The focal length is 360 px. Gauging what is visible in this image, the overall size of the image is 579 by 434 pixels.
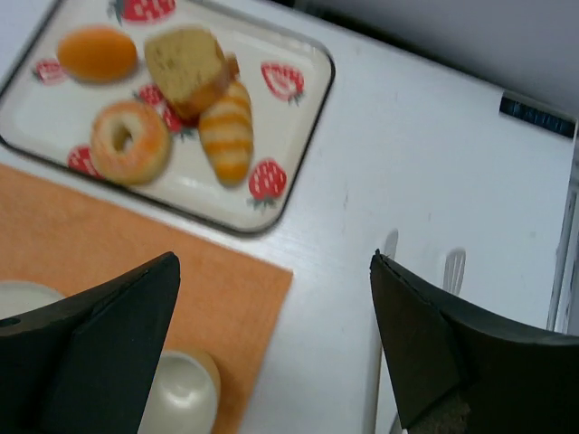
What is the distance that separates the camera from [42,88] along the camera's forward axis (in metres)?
0.414

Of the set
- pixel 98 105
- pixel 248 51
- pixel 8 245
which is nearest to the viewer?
pixel 8 245

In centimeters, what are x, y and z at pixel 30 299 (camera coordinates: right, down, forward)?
(-26.8, 8.0, 36.1)

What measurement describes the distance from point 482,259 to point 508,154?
5.89 inches

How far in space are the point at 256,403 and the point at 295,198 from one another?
0.751 ft

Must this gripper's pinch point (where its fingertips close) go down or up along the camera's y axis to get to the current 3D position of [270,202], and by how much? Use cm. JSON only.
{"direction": "up", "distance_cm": 3.9}

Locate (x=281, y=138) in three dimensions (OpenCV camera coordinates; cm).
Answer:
(-1.0, -10.2, 43.2)

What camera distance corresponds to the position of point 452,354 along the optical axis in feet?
0.252

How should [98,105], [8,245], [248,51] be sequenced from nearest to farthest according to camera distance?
[8,245] < [98,105] < [248,51]

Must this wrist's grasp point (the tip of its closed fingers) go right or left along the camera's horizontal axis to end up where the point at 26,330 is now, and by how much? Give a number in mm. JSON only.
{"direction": "left", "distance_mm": 45}

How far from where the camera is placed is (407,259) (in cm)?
42.0

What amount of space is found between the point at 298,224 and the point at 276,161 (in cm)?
8.1

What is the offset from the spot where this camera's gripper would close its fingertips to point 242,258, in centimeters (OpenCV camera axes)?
(-4.4, 2.2, 23.5)

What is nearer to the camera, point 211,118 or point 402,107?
point 211,118

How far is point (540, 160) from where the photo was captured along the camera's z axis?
46.5cm

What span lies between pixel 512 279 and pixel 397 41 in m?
0.349

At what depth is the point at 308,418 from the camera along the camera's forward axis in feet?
1.224

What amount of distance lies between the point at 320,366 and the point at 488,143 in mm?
356

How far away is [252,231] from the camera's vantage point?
1.317 ft

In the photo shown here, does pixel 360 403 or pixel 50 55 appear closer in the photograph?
pixel 360 403

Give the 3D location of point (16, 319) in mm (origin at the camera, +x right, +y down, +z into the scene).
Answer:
(-62, 22, 79)

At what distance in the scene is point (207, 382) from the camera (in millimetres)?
284

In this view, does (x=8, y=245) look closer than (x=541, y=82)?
Yes

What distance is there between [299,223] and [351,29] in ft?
0.959

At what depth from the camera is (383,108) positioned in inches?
18.02

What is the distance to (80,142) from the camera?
40.7 centimetres

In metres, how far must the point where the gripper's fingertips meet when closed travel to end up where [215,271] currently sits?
0.246
